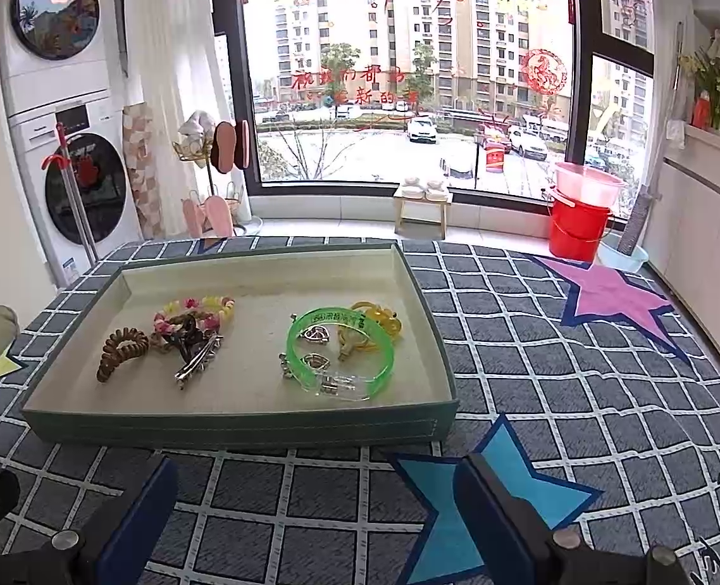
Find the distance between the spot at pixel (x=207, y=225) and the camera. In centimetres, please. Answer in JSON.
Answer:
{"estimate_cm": 181.2}
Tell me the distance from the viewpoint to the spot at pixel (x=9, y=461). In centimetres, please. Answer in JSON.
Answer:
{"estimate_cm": 17.6}
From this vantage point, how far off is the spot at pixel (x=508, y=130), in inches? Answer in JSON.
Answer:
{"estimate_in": 72.0}
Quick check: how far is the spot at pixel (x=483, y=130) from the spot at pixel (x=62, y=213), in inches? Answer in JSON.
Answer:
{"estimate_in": 78.2}
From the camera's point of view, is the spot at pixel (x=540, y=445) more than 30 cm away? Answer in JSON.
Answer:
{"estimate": false}
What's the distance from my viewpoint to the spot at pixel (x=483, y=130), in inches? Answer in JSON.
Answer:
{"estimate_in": 73.0}
